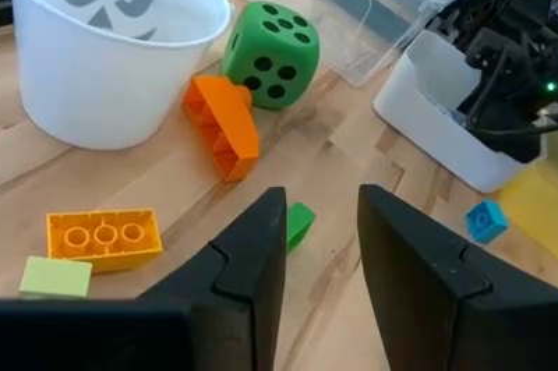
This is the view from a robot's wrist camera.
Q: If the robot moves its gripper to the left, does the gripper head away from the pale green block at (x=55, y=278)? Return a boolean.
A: False
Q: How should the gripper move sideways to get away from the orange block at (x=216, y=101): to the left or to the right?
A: Right.
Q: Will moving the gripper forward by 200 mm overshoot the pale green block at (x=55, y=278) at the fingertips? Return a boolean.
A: True
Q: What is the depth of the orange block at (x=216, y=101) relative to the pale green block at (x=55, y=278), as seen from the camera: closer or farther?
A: Farther.
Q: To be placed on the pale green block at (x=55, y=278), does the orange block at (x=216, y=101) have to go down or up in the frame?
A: Down.
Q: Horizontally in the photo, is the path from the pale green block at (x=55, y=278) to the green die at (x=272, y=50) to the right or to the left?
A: Right.
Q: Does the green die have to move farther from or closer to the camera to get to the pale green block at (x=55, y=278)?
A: Closer.
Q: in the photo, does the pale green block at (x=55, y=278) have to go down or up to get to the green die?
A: Up.
